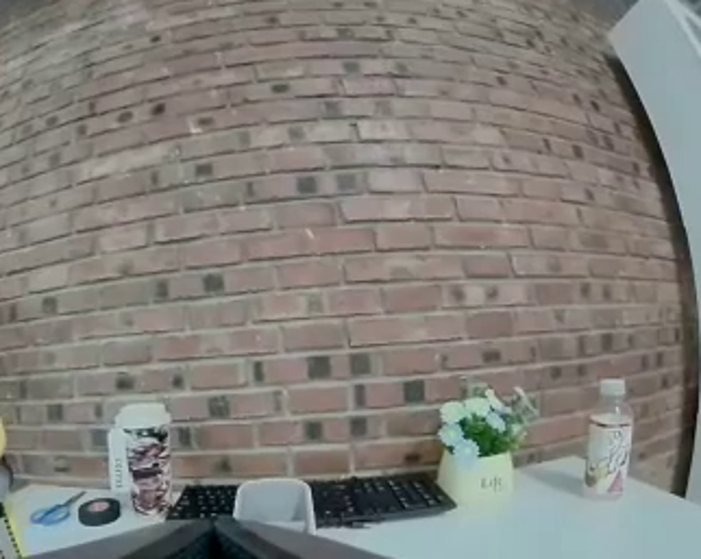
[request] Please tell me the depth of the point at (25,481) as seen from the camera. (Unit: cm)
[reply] approximately 37.2 cm
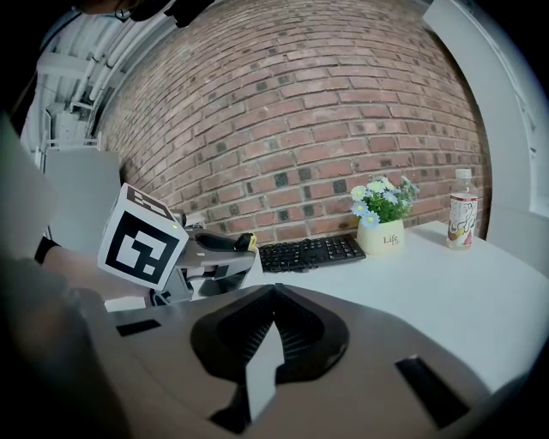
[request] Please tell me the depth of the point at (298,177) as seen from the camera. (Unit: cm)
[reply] approximately 38.8 cm
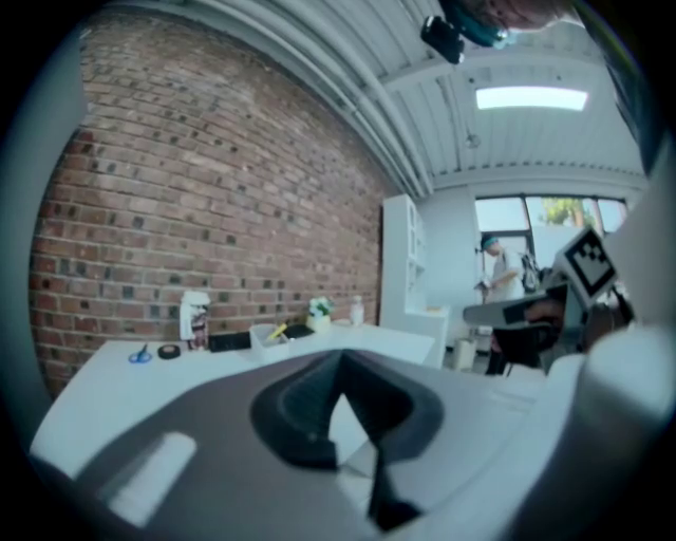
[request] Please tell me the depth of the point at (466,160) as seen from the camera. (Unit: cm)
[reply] approximately 171.7 cm
